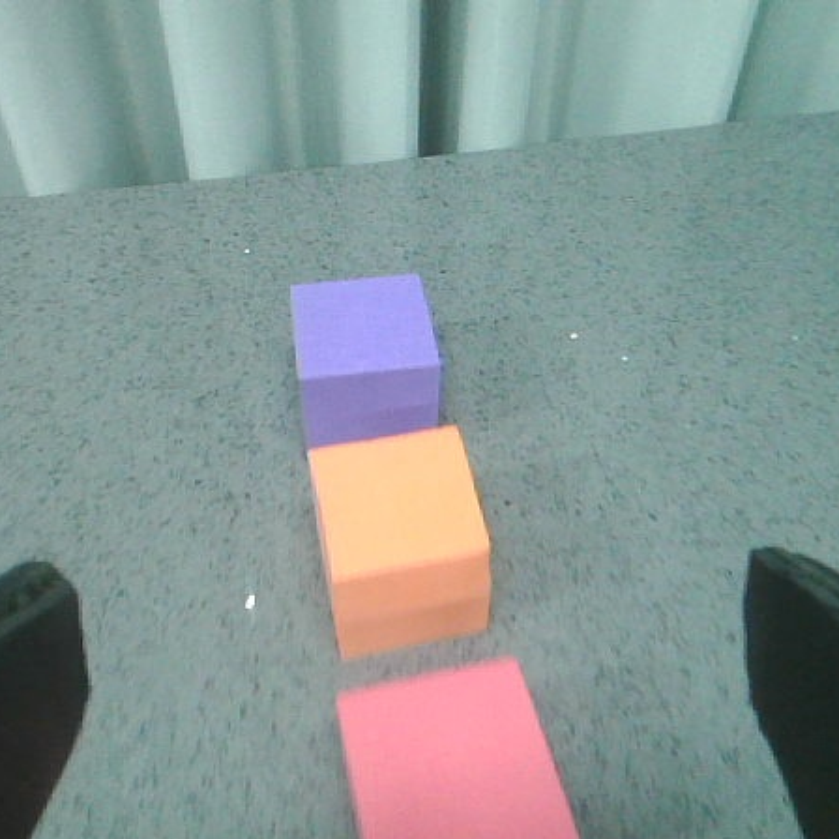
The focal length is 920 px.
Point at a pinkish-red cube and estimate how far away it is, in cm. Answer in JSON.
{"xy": [456, 787], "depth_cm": 26.7}
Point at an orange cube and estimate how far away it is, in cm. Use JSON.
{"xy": [405, 544], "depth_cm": 32.2}
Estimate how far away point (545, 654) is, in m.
0.361
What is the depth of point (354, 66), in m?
0.543
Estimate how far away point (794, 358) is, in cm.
47.0
